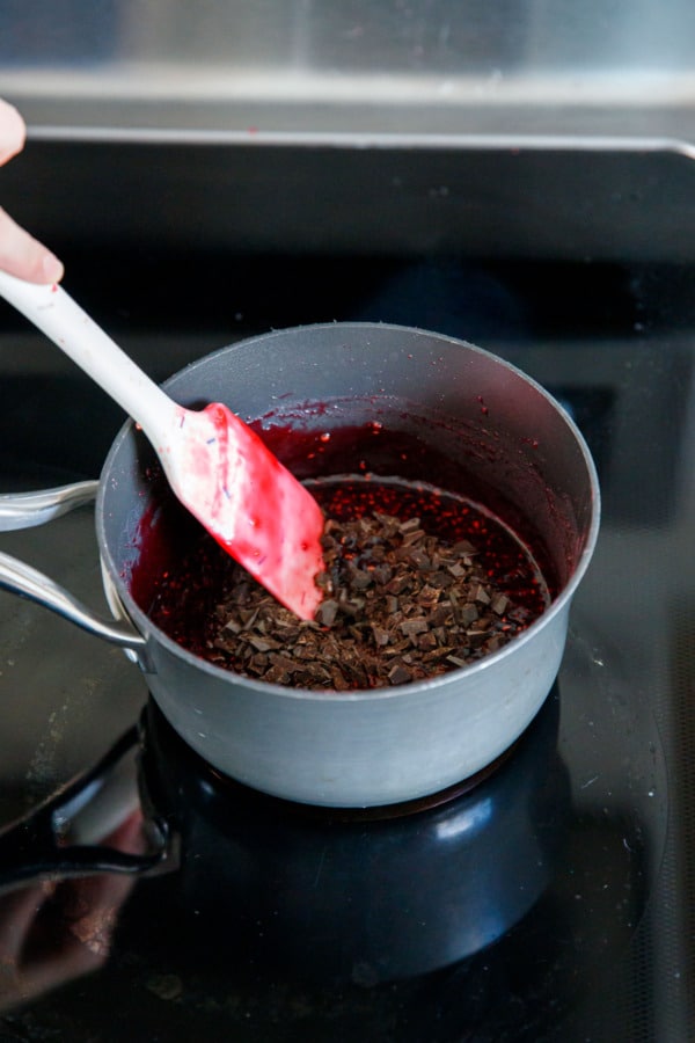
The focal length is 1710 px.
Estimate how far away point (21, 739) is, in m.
0.567
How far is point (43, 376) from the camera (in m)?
0.658
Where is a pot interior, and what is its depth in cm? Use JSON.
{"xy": [370, 436], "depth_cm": 62.6}
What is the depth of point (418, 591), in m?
0.582
